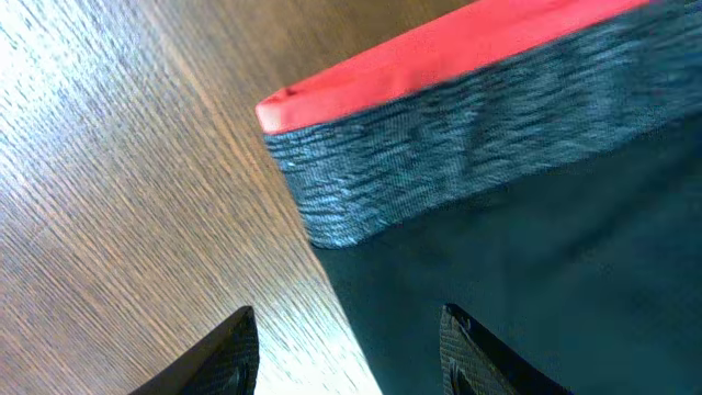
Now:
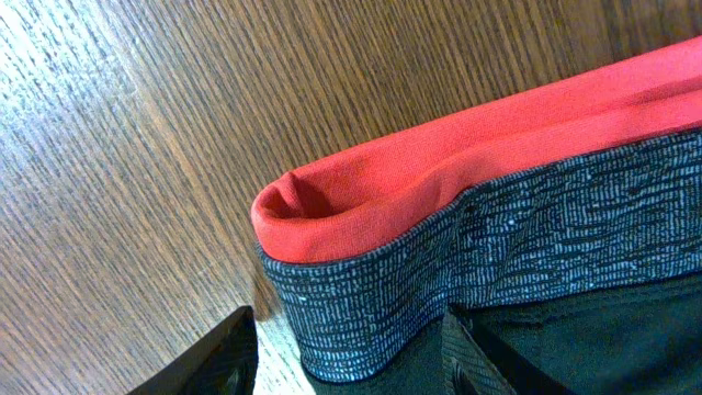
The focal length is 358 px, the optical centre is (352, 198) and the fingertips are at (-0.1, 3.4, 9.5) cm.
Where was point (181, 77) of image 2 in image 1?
[194, 25]
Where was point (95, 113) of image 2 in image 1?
[132, 60]
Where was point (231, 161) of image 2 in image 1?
[239, 90]
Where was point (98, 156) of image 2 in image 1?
[137, 95]
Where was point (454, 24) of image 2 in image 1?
out of view
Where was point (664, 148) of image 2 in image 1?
[577, 40]
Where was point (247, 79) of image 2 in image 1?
[245, 21]
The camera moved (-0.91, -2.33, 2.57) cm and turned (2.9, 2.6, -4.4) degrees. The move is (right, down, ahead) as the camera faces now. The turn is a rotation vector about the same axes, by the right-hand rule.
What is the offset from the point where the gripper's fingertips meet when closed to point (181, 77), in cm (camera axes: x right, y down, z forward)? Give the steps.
Same point in image 1: (194, 25)
Lens distortion: small
Without the rotation = (194, 25) rotated by (-2.9, -2.6, 4.4) degrees = (191, 32)
Shift in y = 32 − 77 = -45 px
Pixels from centre = 32 − 198 = -166 px
Depth = (focal length × move down − pixels from centre × move ahead) / shift = (358 × (-2.33) − (-166) × 2.57) / (-45) = (-834.14 − (-426.62)) / (-45) = -407.52 / (-45) = 9.1 cm
Right of the camera = (x − centre x) × depth / focal length = (181 − 352) × 9.1 / 358 = -4.3 cm
Down from the camera = (y − centre y) × depth / focal length = (77 − 198) × 9.1 / 358 = -3.1 cm
From the fingertips = (right, down, depth) − fingertips = (-4.3, -3.1, 9.1) − (-0.1, 3.4, 9.5) = (-4.2, -6.5, -0.4) cm
Would closing now pinch that exact spot? no
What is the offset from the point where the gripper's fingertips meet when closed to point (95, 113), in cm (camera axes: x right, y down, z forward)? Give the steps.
Same point in image 1: (132, 60)
Lens distortion: small
Without the rotation = (132, 60) rotated by (-2.9, -2.6, 4.4) degrees = (124, 60)
Shift in y = 60 − 113 = -53 px
Pixels from centre = 60 − 198 = -138 px
Depth = (focal length × move down − pixels from centre × move ahead) / shift = (358 × (-2.33) − (-138) × 2.57) / (-53) = (-834.14 − (-354.66)) / (-53) = -479.48 / (-53) = 9.0 cm
Right of the camera = (x − centre x) × depth / focal length = (95 − 352) × 9.0 / 358 = -6.5 cm
Down from the camera = (y − centre y) × depth / focal length = (113 − 198) × 9.0 / 358 = -2.1 cm
From the fingertips = (right, down, depth) − fingertips = (-6.5, -2.1, 9.0) − (-0.1, 3.4, 9.5) = (-6.4, -5.5, -0.5) cm
Would closing now pinch that exact spot? no
